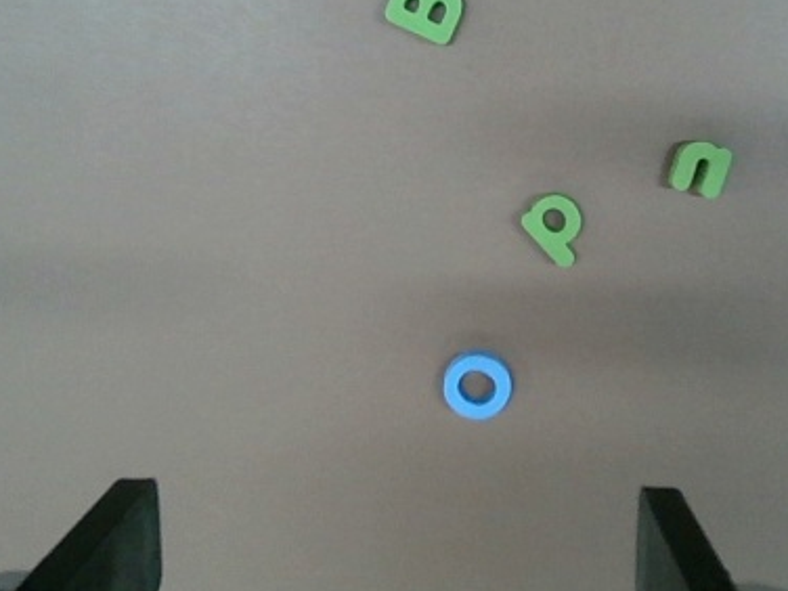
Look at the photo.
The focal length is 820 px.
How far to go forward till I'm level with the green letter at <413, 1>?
The green letter at <413, 1>: 8.5 inches.

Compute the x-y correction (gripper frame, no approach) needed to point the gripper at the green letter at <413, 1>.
Move the gripper 0.3 inches to the left and 5.6 inches up.

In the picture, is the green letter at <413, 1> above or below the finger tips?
In the picture, the green letter at <413, 1> is above the finger tips.

